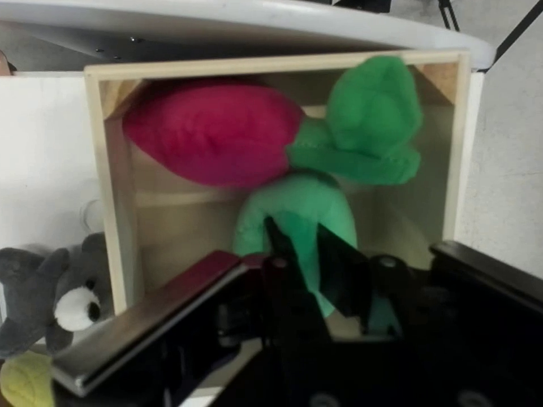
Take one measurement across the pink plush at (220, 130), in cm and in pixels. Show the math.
True size ≈ 6.3 cm
Edge pixels: (134, 106), (284, 149)
Size in the image = sqrt((284 - 134)^2 + (149 - 106)^2) = 156 px
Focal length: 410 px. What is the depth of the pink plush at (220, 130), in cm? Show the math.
Distance = focal length * true size / size in the image = 410 * 6.3 / 156 = 16.6 cm
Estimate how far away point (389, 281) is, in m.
0.11
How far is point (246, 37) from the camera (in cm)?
16.8
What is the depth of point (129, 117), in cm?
16.9
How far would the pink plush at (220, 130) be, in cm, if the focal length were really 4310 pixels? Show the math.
Distance = focal length * true size / size in the image = 4310 * 6.3 / 156 = 174.1 cm
